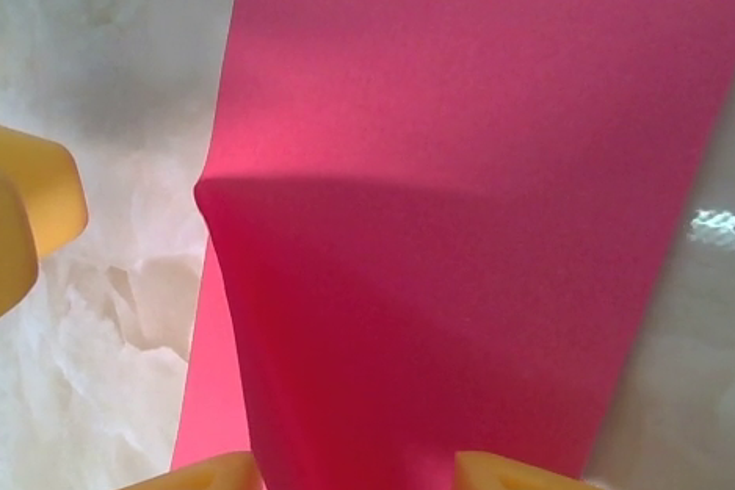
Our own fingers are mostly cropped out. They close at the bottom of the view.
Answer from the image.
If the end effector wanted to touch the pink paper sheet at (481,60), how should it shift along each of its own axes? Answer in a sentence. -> The fingertips will meet the pink paper sheet at (481,60) after a gripper-frame move of 2.0 centimeters right, 5.6 centimeters up and 3.5 centimeters forward.
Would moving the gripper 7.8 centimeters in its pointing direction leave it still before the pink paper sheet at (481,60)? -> No
